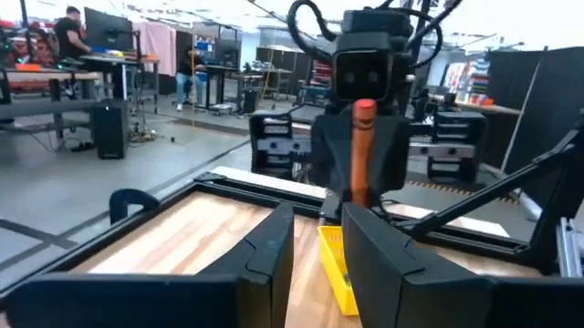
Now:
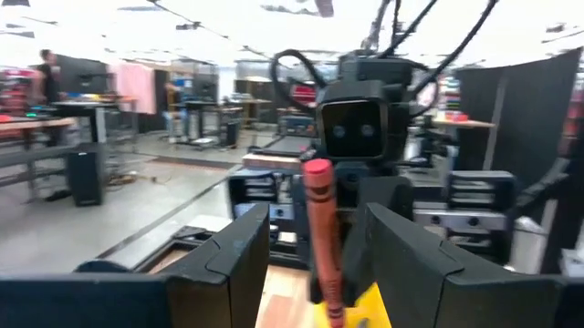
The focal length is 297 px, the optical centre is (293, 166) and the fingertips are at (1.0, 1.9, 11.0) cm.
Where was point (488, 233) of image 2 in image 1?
[460, 161]
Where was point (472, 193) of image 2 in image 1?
[452, 130]
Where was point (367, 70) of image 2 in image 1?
[375, 22]
